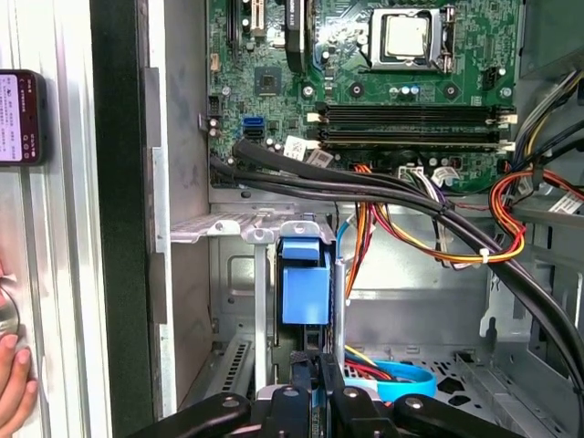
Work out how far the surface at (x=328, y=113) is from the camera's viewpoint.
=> 281 mm
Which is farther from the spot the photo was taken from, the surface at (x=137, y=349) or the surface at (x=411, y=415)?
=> The surface at (x=137, y=349)
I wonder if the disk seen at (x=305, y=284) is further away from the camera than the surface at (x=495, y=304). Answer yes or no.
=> No
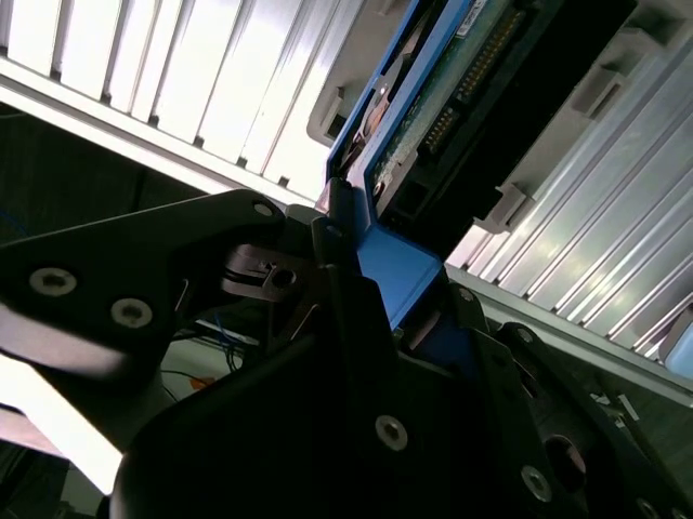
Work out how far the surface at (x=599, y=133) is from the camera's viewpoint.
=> 367 mm
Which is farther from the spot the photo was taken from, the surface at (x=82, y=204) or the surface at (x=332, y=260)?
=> The surface at (x=82, y=204)
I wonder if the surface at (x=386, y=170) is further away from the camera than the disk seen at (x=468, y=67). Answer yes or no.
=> Yes
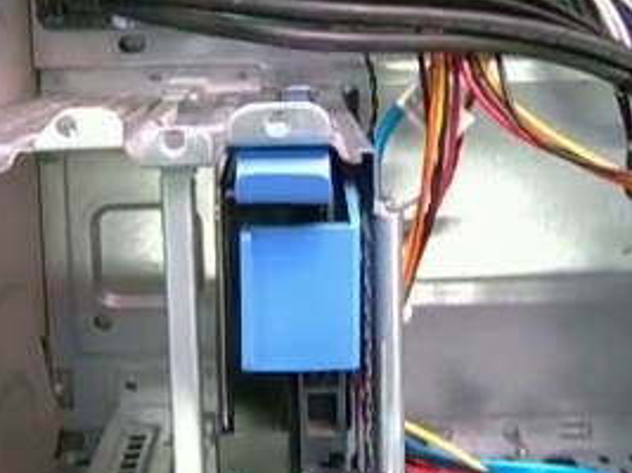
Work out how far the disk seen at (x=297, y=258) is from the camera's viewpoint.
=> 165 mm
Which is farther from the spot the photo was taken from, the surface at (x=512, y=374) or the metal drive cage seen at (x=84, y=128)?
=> The surface at (x=512, y=374)
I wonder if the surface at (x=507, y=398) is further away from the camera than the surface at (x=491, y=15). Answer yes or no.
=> Yes
